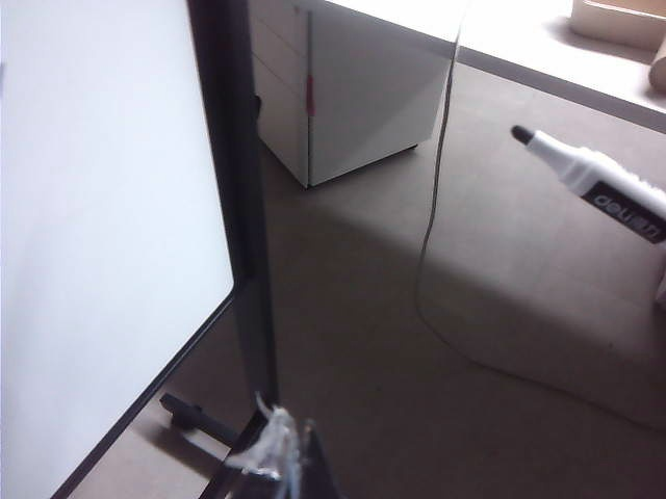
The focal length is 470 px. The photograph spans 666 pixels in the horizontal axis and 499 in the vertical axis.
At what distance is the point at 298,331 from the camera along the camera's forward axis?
112.6 centimetres

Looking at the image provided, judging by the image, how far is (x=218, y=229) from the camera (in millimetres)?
376

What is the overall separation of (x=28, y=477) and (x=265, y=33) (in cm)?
118.0

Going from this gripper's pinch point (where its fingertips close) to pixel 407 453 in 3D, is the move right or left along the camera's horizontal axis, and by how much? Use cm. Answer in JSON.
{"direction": "right", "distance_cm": 14.2}

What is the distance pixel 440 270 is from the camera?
1.28m

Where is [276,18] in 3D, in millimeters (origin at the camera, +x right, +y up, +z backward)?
(-160, 568, -1157)

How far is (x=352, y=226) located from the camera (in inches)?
53.89

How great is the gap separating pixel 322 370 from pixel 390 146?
785mm

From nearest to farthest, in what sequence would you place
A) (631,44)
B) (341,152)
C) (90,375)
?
(90,375) < (631,44) < (341,152)

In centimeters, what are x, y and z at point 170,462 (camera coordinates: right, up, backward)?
(-32.6, -40.2, -90.1)

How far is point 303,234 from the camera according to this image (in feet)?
4.38

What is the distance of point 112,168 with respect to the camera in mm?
257

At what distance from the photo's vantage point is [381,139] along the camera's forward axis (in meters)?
1.47

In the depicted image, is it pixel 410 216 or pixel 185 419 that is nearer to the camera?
pixel 185 419

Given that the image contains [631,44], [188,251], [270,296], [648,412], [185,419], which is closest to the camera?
[188,251]

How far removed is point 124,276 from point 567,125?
6.010ft

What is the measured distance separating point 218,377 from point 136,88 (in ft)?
2.89

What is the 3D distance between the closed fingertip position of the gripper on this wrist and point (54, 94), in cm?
19.8

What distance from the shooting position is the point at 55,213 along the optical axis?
0.23 meters

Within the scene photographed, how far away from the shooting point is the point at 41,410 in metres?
0.28

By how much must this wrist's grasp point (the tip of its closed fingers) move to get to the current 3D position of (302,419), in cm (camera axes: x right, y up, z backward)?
(-7.3, -31.6, -89.5)

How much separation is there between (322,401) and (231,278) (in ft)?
2.19

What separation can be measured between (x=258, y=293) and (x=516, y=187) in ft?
4.13

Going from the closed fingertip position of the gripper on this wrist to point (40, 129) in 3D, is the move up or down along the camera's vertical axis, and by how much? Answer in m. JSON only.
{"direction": "up", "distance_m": 0.092}

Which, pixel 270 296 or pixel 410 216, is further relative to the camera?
pixel 410 216

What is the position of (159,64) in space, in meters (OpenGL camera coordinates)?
(-0.100, 0.102, -0.260)

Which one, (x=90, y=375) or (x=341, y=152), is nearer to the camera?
(x=90, y=375)
